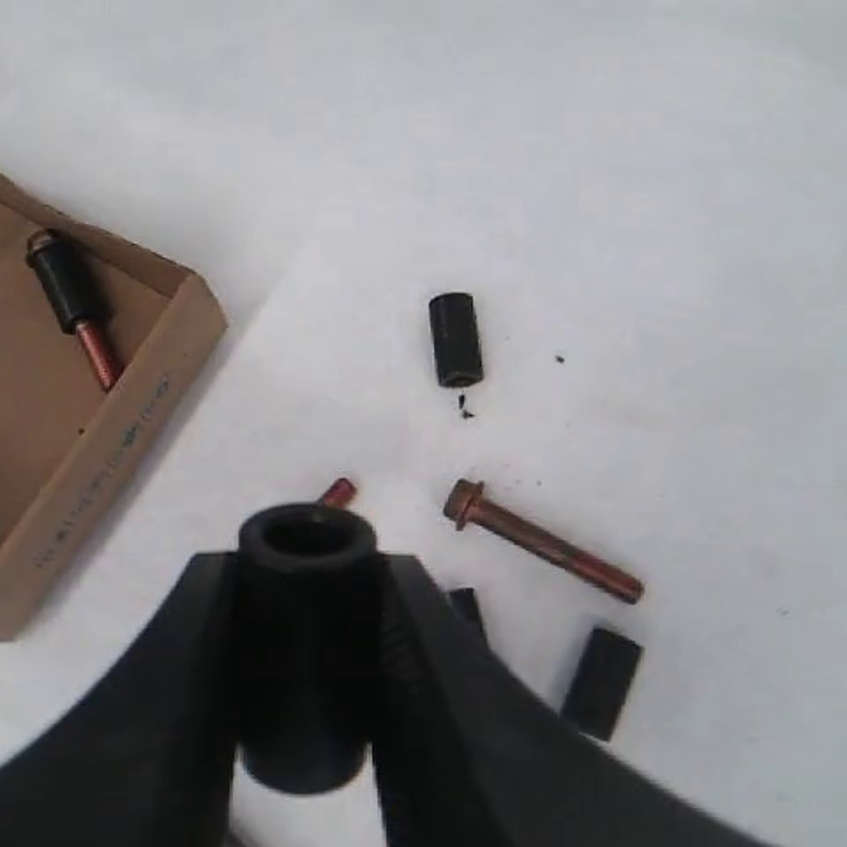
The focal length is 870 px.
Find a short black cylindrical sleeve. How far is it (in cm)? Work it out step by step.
Location: (302, 682)
Edge pixels: (302, 795), (309, 504)
Size in the image = √((309 - 302)² + (795 - 504)²) = 291 px
Actual size ≈ 3.6 cm
Distance from the camera = focal length × actual size / size in the image = 870 × 3.6 / 291 = 10.8 cm
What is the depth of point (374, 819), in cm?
33.2
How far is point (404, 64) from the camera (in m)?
0.431
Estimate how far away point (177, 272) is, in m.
0.334
